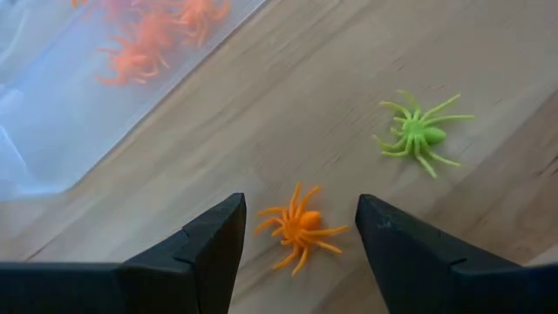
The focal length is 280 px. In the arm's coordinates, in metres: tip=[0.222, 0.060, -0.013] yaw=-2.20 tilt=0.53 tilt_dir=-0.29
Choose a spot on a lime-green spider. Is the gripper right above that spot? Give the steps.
Lime-green spider: at (418, 133)
Spot straight below the gripper: (308, 208)
Error right in the image ≈ 0.043 m
Error up in the image ≈ 0.028 m
Image right, in the arm's axes = (cos(yaw), sin(yaw)) = (cos(-2.20), sin(-2.20)) = (-0.589, -0.808)
Image up, in the arm's axes = (-sin(yaw), cos(yaw)) = (0.808, -0.589)
Move = error right × image right + error up × image up = 0.043 × (-0.589, -0.808) + 0.028 × (0.808, -0.589) = (-0.003, -0.051) m
New position = tip + move = (0.222, 0.060) + (-0.003, -0.051) = (0.219, 0.009) m
Distance to move = √((-0.003)² + (-0.051)²) = 0.051 m
Lined up (within 0.02 m)? 0.051 ≥ 0.02, so no
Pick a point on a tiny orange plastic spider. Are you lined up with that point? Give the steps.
Tiny orange plastic spider: at (298, 228)
Spot straight below the gripper: (308, 208)
Error right in the image ≈ -0.004 m
Error up in the image ≈ -0.008 m
Image right, in the arm's axes = (cos(yaw), sin(yaw)) = (cos(-2.20), sin(-2.20)) = (-0.589, -0.808)
Image up, in the arm's axes = (-sin(yaw), cos(yaw)) = (0.808, -0.589)
Move = error right × image right + error up × image up = -0.004 × (-0.589, -0.808) + (-0.008) × (0.808, -0.589) = (-0.004, 0.008) m
New position = tip + move = (0.222, 0.060) + (-0.004, 0.008) = (0.218, 0.068) m
Distance to move = √((-0.004)² + 0.008²) = 0.009 m
Lined up (within 0.02 m)? 0.009 < 0.02, so yes
